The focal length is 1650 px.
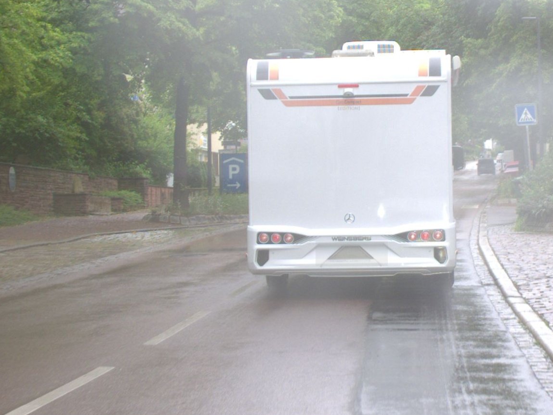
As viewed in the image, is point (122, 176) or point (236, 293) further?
point (122, 176)

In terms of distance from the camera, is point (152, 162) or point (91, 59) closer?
point (91, 59)

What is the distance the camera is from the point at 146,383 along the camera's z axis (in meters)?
11.1

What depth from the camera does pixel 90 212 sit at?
41.6 metres

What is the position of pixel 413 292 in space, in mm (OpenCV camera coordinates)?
(1427, 886, 17250)

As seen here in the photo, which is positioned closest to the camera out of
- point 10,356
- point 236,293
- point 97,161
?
point 10,356

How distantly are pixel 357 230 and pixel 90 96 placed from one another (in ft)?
89.3

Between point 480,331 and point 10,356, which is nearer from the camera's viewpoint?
point 10,356

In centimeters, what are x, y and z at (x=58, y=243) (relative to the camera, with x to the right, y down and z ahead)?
(-398, 65, 3038)

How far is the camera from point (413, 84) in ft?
56.4

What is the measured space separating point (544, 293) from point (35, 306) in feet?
17.4

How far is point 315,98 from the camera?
1729 centimetres

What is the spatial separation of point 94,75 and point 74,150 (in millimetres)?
5685

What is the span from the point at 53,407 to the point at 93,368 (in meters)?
1.82

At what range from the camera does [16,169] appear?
42275mm

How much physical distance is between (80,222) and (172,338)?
79.3ft

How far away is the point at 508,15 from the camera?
60036 millimetres

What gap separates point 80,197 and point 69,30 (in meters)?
10.5

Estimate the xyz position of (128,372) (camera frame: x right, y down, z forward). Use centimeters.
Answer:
(-102, 113, 1147)

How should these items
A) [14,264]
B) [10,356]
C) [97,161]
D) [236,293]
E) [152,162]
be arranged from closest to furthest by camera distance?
1. [10,356]
2. [236,293]
3. [14,264]
4. [97,161]
5. [152,162]

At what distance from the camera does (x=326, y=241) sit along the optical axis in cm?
1725

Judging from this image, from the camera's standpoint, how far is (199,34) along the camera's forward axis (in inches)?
1619

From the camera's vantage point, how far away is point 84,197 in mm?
46963
